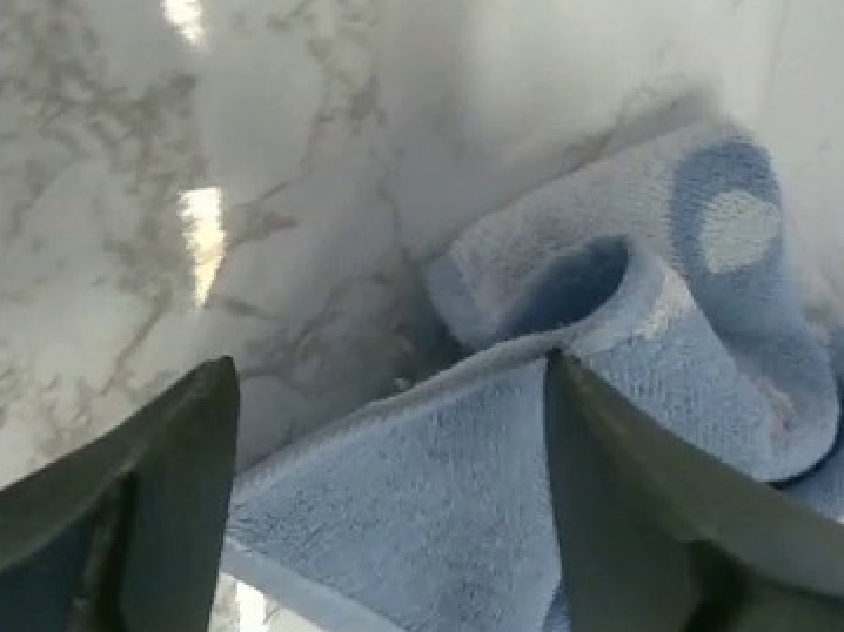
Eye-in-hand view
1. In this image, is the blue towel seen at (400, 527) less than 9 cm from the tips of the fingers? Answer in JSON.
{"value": true}
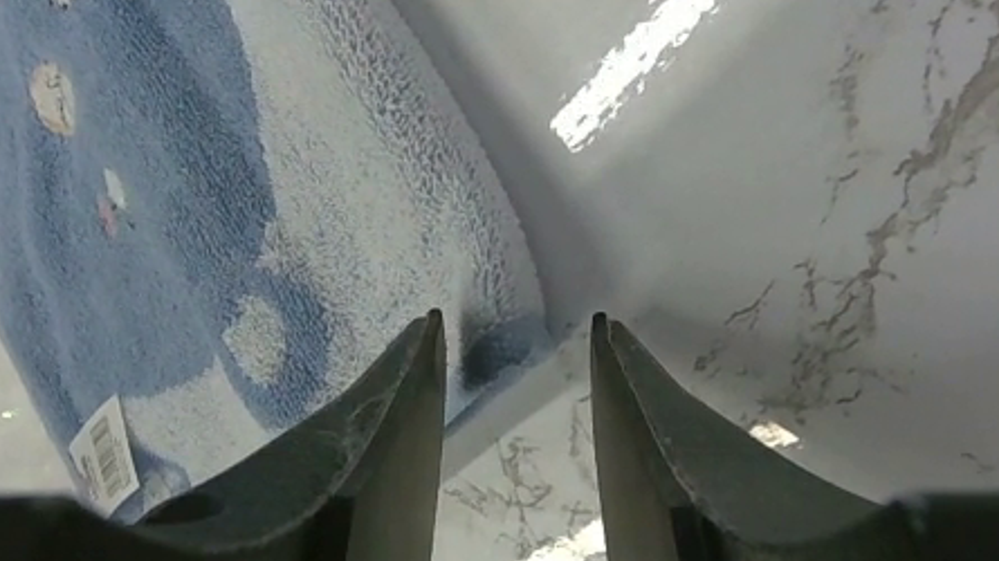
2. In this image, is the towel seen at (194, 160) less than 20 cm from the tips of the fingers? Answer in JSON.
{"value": true}
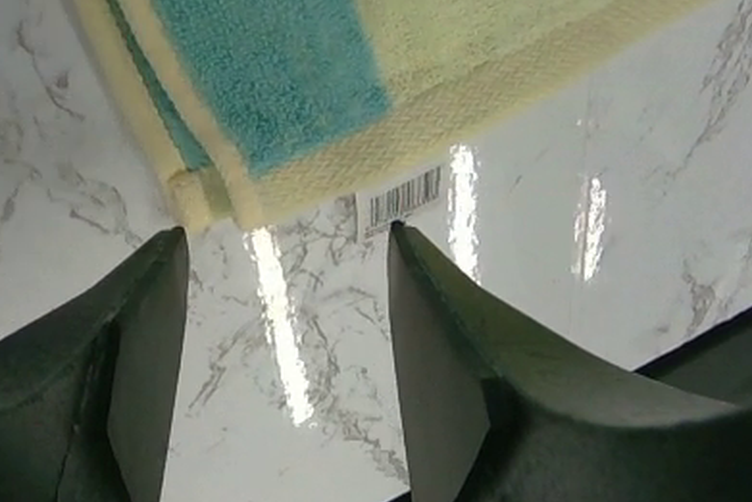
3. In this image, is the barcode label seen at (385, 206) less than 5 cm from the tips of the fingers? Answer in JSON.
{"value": false}
